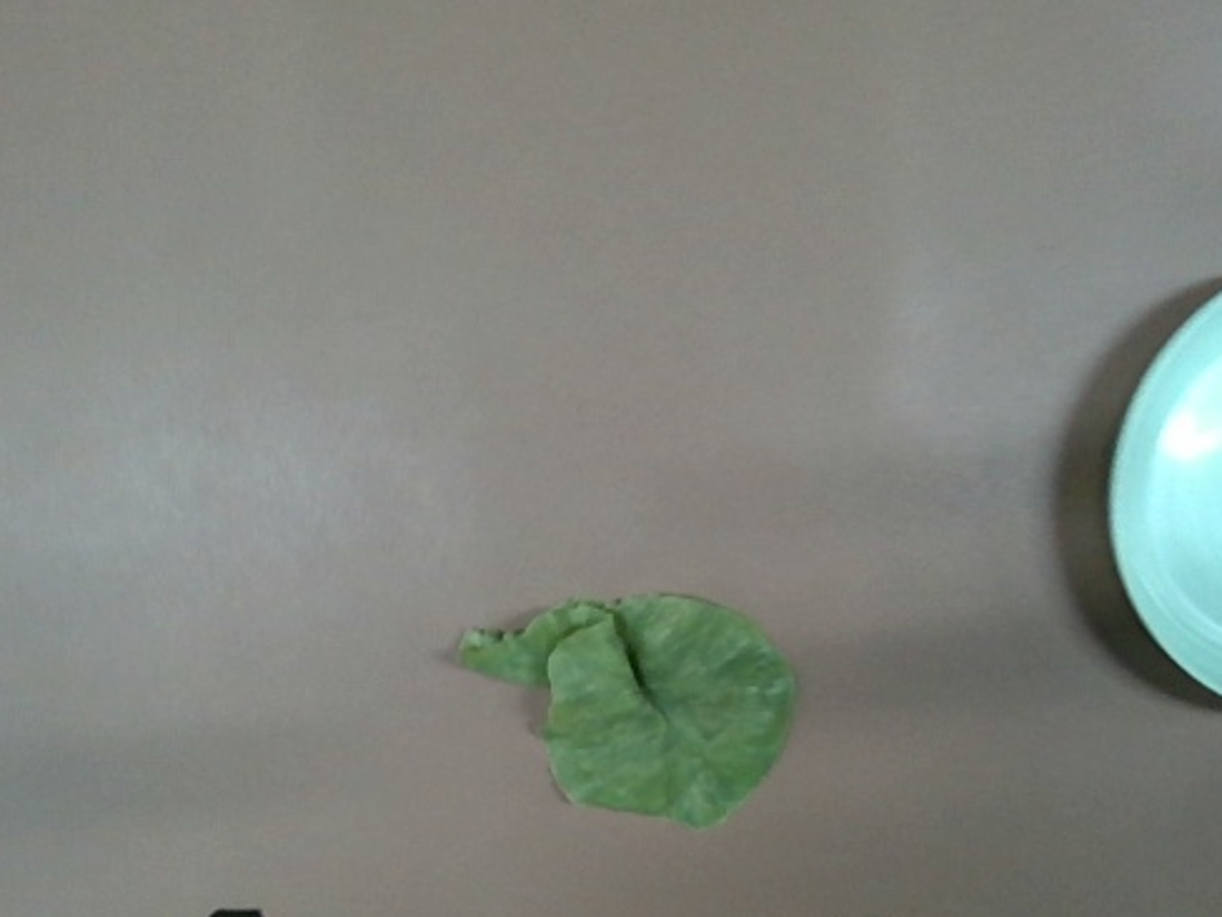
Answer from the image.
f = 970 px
The camera's distance to the lettuce comes out to seventeen inches.
To fit around the lettuce, the fingers should spread four inches.
Physically, the lettuce is about six inches in length.
